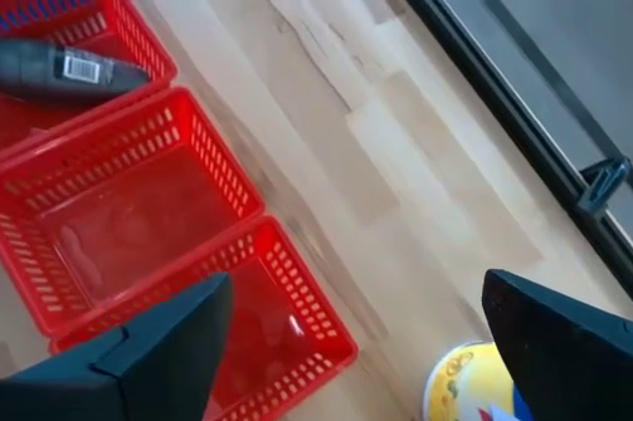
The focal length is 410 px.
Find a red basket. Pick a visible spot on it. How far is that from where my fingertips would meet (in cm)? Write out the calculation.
Where the fingertips would meet: pixel (368, 295), depth ≈ 10.9 cm
Red basket: pixel (95, 207), depth ≈ 31.0 cm
Forward = object depth - fingertip depth = 31.0 - 10.9 = 20.1 cm
Right of the fingertips ≈ -18.8 cm
Down from the fingertips ≈ -3.2 cm
Distance = √(forward² + right² + down²) = √(20.1² + (-18.8)² + (-3.2)²) = 27.7 cm
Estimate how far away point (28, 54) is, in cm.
29.0
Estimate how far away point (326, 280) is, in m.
0.333
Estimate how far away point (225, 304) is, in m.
0.100
